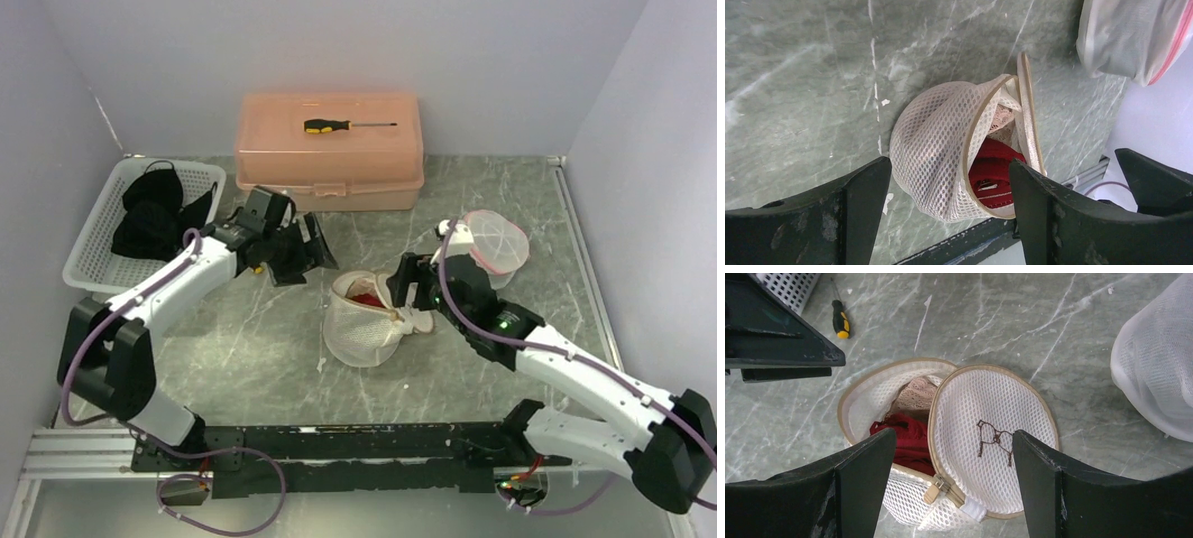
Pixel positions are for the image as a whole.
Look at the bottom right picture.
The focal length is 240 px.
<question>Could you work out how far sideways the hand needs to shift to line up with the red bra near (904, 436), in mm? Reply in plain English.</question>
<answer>48 mm left.</answer>
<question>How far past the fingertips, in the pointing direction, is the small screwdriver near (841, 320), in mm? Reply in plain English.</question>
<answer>Roughly 296 mm ahead of the tips.</answer>
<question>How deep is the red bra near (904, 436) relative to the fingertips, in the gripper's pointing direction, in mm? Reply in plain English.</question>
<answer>I'd say 37 mm.</answer>
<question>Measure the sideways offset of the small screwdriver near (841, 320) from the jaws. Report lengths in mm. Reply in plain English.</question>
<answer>Roughly 208 mm left.</answer>
